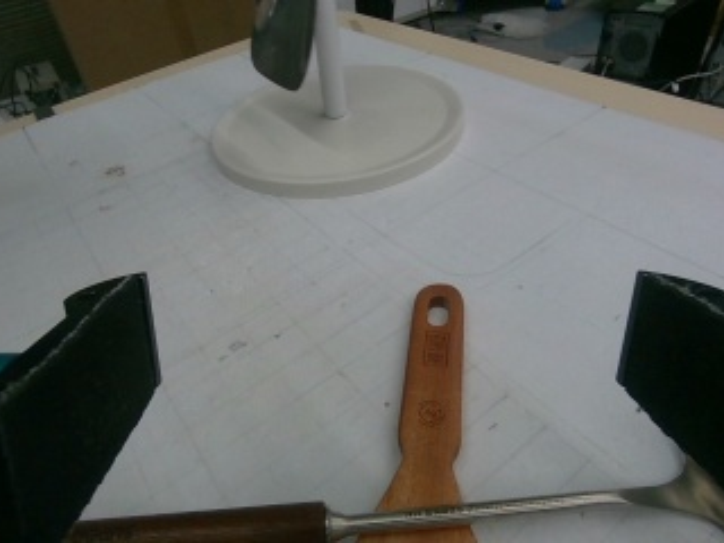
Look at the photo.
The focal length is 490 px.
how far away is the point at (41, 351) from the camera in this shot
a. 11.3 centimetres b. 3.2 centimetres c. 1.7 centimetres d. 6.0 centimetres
d. 6.0 centimetres

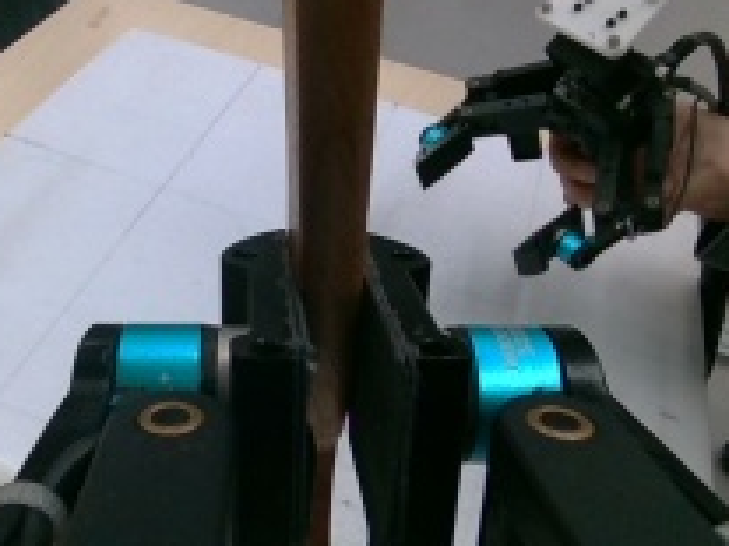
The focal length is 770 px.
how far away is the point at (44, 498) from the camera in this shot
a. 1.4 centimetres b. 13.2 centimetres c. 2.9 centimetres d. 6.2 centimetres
d. 6.2 centimetres

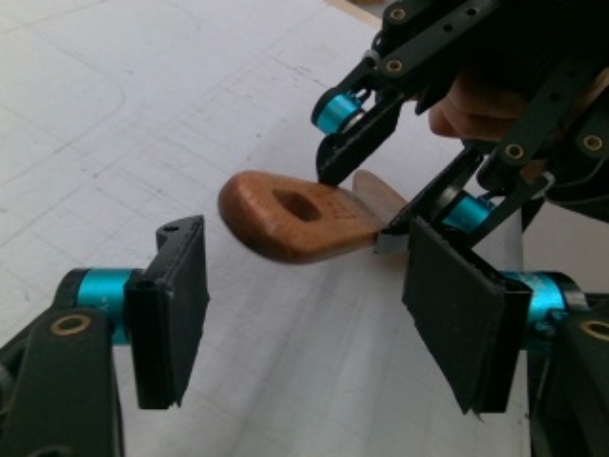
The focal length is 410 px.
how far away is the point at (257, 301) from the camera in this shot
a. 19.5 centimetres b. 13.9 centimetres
a. 19.5 centimetres

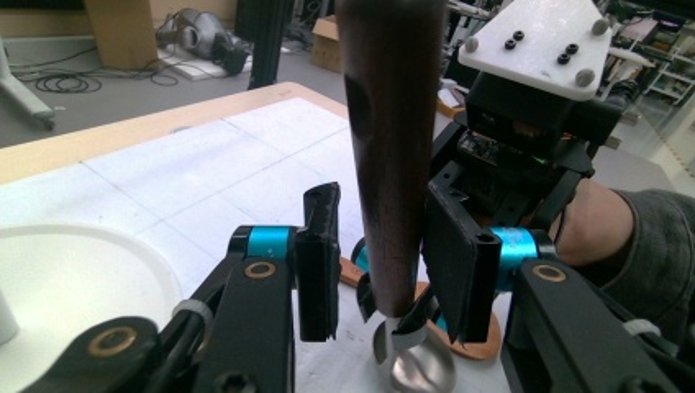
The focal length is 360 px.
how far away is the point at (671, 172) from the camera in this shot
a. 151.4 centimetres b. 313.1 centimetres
b. 313.1 centimetres

